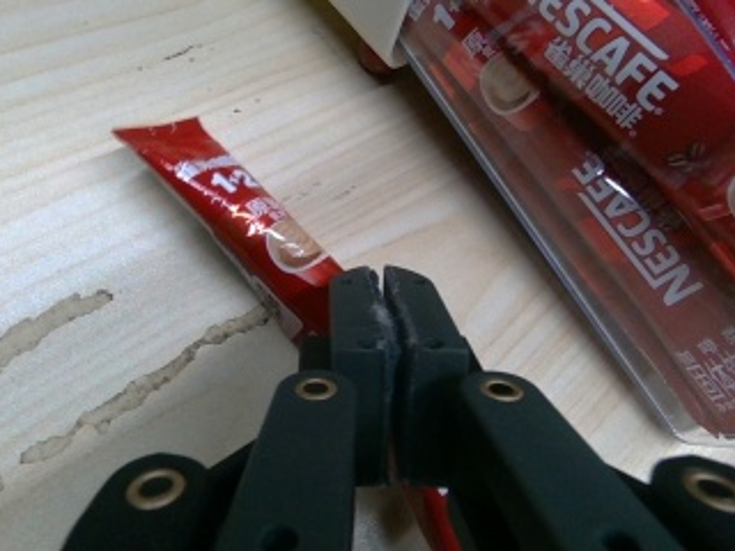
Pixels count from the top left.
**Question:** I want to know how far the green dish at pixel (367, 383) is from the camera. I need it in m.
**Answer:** I can't find the green dish in this picture.

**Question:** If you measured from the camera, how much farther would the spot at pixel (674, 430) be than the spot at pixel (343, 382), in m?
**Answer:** 0.062 metres

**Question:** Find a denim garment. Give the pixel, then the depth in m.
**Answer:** I can't see the denim garment here.

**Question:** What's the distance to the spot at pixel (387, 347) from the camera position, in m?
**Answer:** 0.079 metres

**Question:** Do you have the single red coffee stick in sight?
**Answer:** Yes

